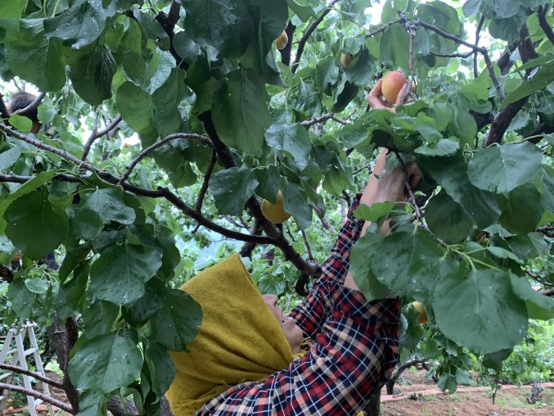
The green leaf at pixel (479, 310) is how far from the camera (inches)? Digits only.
24.9
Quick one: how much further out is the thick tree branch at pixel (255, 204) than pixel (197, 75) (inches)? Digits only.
14.8
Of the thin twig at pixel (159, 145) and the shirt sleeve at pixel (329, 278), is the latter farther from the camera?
Yes
